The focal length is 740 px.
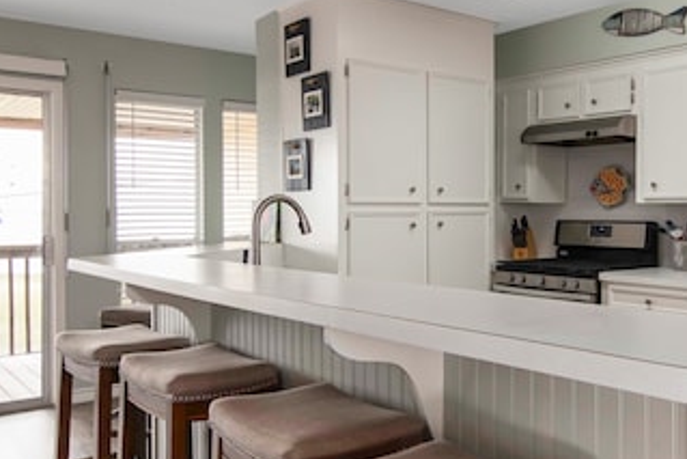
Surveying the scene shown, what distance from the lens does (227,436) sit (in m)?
1.67

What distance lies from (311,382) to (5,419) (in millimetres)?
3518

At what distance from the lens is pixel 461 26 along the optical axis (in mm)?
4546

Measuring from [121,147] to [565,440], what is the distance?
4672 mm

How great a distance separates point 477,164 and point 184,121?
2280mm

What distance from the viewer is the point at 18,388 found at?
5.24 m

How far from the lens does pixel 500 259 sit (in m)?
4.97

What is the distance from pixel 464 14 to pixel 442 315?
359cm

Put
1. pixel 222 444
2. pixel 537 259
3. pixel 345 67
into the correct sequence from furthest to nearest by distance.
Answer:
pixel 537 259 → pixel 345 67 → pixel 222 444

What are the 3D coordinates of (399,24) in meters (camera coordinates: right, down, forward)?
(0.34, -1.17, 4.29)

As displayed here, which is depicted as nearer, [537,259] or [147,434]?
[147,434]

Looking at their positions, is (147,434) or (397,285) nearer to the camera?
(397,285)

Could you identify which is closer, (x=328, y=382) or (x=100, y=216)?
(x=328, y=382)

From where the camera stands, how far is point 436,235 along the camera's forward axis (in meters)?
4.46

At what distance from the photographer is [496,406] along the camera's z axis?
4.67 feet

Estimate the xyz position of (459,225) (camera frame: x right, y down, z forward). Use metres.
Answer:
(0.73, -0.03, 4.56)

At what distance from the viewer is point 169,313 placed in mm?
3154

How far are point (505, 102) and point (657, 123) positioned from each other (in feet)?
4.20

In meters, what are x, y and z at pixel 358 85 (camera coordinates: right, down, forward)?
(0.10, -0.79, 4.14)

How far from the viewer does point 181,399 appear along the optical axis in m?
1.99

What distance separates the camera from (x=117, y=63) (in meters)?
5.40

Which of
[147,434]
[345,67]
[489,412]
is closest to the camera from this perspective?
[489,412]

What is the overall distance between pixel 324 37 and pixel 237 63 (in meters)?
1.81
